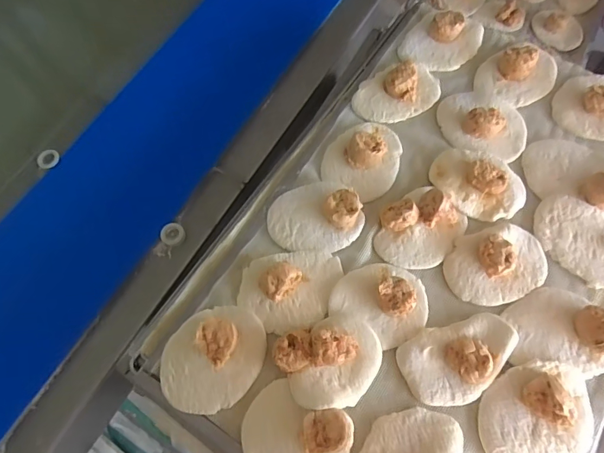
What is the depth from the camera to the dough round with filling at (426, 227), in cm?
45.2
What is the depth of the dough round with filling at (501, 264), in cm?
44.0
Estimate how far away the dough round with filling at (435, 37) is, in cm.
55.2
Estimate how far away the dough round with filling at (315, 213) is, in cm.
46.5
